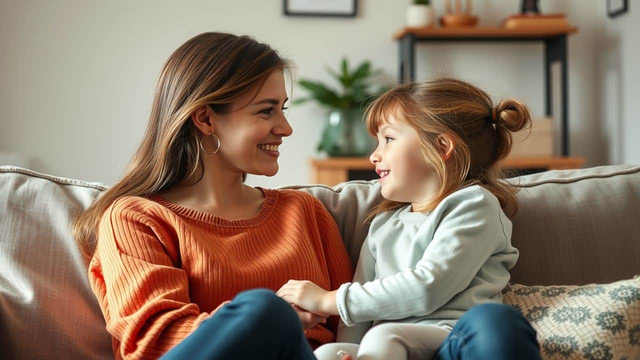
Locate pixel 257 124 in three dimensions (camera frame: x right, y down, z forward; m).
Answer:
(-0.14, -0.13, 1.46)

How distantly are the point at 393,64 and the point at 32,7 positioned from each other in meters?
2.03

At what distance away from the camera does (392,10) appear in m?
3.76

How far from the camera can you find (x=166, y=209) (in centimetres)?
137

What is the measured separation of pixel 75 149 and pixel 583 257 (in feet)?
9.43

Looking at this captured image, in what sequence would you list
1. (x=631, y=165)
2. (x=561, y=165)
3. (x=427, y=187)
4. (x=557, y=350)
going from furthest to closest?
(x=561, y=165) → (x=631, y=165) → (x=427, y=187) → (x=557, y=350)

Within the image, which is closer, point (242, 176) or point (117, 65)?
point (242, 176)

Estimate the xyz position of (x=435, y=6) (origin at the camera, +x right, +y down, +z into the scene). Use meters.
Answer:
(0.67, -1.01, 3.77)

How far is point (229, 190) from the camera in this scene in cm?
153

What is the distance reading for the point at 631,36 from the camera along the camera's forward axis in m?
3.50

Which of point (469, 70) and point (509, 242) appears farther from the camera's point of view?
point (469, 70)

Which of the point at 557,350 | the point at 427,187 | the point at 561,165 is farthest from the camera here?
the point at 561,165

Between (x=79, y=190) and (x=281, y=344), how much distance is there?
0.77 m

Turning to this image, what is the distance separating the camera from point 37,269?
1376 mm

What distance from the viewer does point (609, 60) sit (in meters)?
3.74

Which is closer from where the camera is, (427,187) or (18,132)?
(427,187)

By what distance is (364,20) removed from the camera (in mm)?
3762

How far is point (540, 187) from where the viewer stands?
1.62 meters

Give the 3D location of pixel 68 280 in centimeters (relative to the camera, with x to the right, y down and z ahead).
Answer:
(-54, 22, 138)

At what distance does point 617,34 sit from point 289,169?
6.61 ft

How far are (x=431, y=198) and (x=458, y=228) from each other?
0.59 ft

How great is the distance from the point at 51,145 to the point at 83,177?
24cm

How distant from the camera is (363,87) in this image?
355 centimetres
